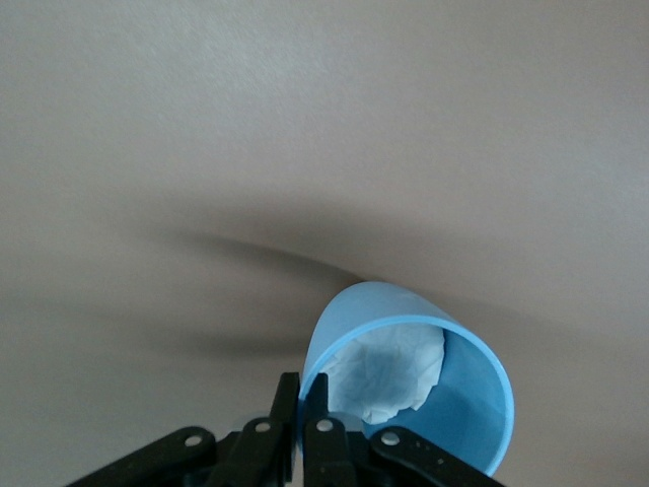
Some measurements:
### Give me the range from the camera to the spot at pixel x=9, y=201. [cm]
From the look of it, the spot at pixel x=9, y=201 is 21.2cm from the camera.

### Compute the norm of the vector from the spot at pixel x=110, y=23 to the cup at x=461, y=406. [cm]
Write N/A for anything that's not in the picture.
The estimated distance from the cup at x=461, y=406 to the spot at pixel x=110, y=23 is 25.3cm.

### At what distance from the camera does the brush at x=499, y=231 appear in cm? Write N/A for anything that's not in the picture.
N/A

### Could you check if the spot at pixel x=160, y=228 is closer to the camera than 50cm? True or false?
true

